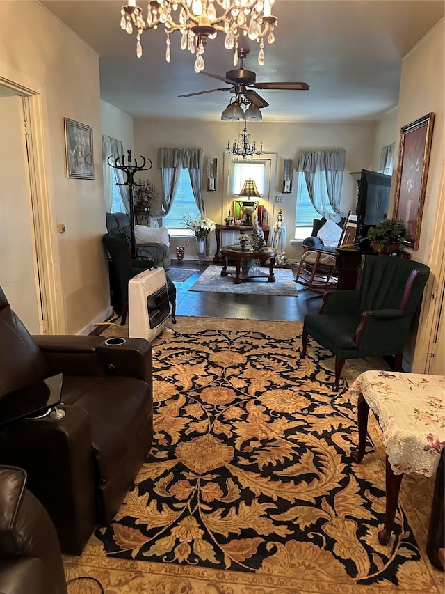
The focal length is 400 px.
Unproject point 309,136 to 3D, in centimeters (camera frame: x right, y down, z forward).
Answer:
(170, -311, 776)

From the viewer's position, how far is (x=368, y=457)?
7.34ft

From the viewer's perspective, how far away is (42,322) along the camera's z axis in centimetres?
338

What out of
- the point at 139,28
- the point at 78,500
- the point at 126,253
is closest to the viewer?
the point at 78,500

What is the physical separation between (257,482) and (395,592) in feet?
2.41

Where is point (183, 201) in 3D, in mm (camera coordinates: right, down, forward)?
(-806, -1954, 8172)

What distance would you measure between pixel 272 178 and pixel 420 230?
5087mm

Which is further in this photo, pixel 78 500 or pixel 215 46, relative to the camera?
pixel 215 46

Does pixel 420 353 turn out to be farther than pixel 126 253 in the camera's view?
No

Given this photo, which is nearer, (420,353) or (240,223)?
(420,353)

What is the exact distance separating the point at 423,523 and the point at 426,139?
2.70 metres

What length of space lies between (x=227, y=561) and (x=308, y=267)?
5.58 m

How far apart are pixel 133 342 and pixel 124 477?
64 centimetres

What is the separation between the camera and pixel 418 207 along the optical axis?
3256 millimetres

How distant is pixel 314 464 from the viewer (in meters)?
2.16

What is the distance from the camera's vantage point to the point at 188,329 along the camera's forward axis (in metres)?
4.16

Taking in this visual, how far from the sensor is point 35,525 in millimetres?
1096

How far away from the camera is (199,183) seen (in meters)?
7.95

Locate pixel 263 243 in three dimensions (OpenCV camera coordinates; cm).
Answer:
(66, -87, 647)

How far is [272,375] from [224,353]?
1.84 feet

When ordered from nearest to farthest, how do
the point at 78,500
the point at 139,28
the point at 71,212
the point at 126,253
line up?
the point at 78,500 < the point at 139,28 < the point at 71,212 < the point at 126,253

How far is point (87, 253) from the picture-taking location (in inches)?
154

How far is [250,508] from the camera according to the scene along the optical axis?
1854 mm
